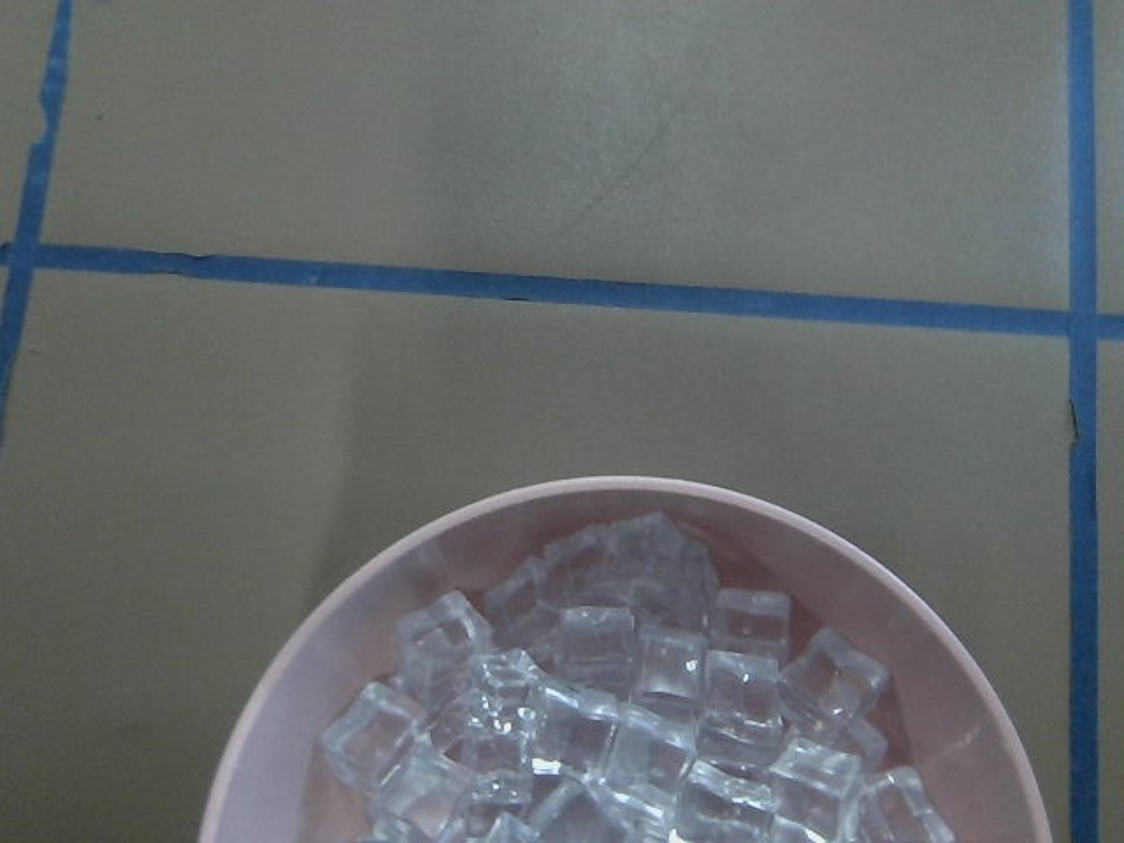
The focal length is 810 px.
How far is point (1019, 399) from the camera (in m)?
0.30
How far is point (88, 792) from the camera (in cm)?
28.8
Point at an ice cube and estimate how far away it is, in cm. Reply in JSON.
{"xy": [720, 808], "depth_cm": 22.7}
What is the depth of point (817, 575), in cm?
22.2
